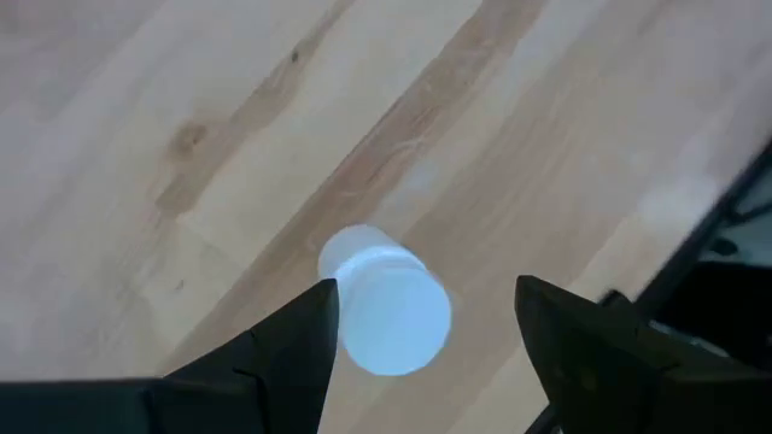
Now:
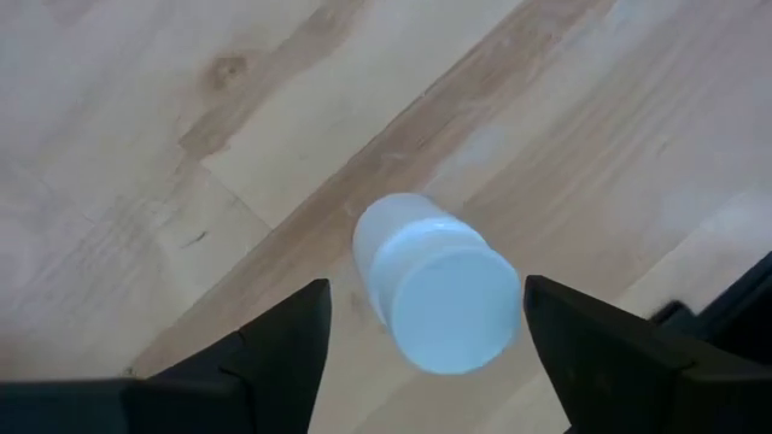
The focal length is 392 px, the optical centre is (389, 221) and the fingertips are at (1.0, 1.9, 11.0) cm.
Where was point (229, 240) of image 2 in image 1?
[207, 284]
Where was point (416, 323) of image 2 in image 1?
[364, 333]
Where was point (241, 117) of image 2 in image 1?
[208, 176]
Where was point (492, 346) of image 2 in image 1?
[429, 348]
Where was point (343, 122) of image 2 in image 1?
[296, 171]
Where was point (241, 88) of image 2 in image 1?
[206, 152]
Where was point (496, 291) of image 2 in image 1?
[430, 303]
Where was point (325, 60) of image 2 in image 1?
[276, 121]
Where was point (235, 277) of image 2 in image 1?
[215, 316]
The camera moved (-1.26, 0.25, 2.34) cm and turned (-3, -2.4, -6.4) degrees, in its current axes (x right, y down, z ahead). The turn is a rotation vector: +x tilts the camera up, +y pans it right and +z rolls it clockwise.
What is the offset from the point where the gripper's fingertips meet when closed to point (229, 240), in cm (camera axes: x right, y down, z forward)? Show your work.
Same point in image 1: (207, 284)
Lens distortion: small
Corrected for the turn = (207, 284) rotated by (3, 2.4, 6.4) degrees = (223, 243)
Parallax in x = 223 - 229 = -6 px, too small to triangulate
Estimated depth ≈ 14.7 cm
Right of the camera = (x - centre x) · depth / focal length = (229 - 389) · 14.7 / 392 = -6.0 cm
Down from the camera = (y - centre y) · depth / focal length = (240 - 221) · 14.7 / 392 = 0.7 cm
From the fingertips = (right, down, depth) - fingertips = (-6.0, 0.7, 14.7) - (1.0, 1.9, 11.0) = (-7.0, -1.2, 3.7) cm
Would closing now pinch that exact spot? no
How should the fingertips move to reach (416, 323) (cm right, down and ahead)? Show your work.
Same point in image 1: (364, 333)
Lens distortion: small
Corrected for the turn = (364, 333) rotated by (3, 2.4, 6.4) degrees = (370, 308)
Parallax in x = 370 - 416 = -46 px
Pixels from centre = 370 - 389 = -19 px
Depth = (focal length · move right - pixels from centre · move ahead) / parallax = (392 · (-1.26) - (-19) · 2.34) / (-46) = (-493.92 - (-44.46)) / (-46) = -449.46 / (-46) = 9.8 cm
Right of the camera = (x - centre x) · depth / focal length = (416 - 389) · 9.8 / 392 = 0.7 cm
Down from the camera = (y - centre y) · depth / focal length = (323 - 221) · 9.8 / 392 = 2.6 cm
From the fingertips = (right, down, depth) - fingertips = (0.7, 2.6, 9.8) - (1.0, 1.9, 11.0) = (-0.3, 0.7, -1.2) cm
Would closing now pinch that exact spot? yes
